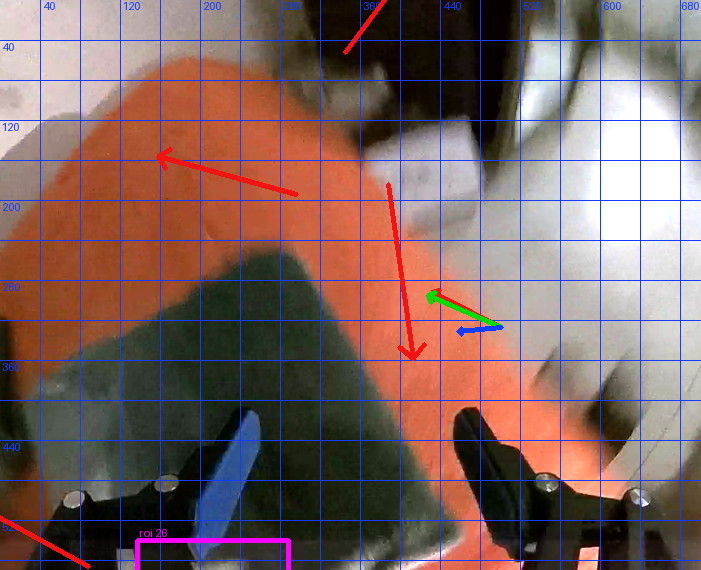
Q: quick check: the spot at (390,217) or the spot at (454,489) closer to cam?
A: spot at (454,489)
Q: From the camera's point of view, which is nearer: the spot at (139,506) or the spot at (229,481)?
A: spot at (139,506)
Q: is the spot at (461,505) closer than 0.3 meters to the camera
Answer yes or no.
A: Yes.
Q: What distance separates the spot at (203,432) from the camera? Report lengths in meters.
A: 0.160
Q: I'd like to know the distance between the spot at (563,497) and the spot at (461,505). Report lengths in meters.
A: 0.200
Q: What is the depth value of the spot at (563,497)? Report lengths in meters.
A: 0.063
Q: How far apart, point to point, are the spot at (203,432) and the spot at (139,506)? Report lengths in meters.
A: 0.104
